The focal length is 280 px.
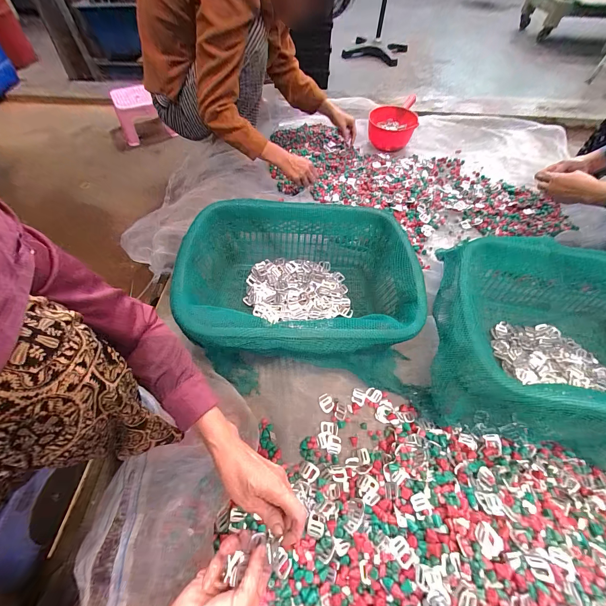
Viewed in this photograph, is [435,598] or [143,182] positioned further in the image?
[143,182]

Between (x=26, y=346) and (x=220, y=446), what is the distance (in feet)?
0.77

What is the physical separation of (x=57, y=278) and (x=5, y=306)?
0.253 ft

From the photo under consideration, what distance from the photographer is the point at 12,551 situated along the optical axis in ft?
1.36

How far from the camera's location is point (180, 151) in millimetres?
1191

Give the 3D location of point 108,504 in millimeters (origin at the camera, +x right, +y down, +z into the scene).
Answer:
(-229, 238, 336)

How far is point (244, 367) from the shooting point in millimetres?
593

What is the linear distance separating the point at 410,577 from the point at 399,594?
2.6 cm

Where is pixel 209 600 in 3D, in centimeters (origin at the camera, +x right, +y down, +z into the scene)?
(-9.9, 31.3, 30.0)

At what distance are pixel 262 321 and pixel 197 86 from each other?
0.78 metres

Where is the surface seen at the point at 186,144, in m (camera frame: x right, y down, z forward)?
(-0.477, -0.650, 1.166)

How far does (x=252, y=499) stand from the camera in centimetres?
32.9

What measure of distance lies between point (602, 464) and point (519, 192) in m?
0.92

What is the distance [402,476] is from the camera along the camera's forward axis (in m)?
0.48

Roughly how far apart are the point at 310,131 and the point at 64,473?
1387 millimetres

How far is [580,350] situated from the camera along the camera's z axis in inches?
26.31

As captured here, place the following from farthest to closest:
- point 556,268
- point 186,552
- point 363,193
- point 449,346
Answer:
point 363,193, point 556,268, point 449,346, point 186,552

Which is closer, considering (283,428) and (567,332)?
(283,428)

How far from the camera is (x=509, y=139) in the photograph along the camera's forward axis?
133.7cm

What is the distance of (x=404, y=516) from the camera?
441 mm

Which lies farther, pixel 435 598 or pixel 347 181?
pixel 347 181

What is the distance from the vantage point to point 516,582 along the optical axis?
367 mm

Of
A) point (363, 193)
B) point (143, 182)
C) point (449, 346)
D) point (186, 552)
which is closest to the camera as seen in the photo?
point (186, 552)
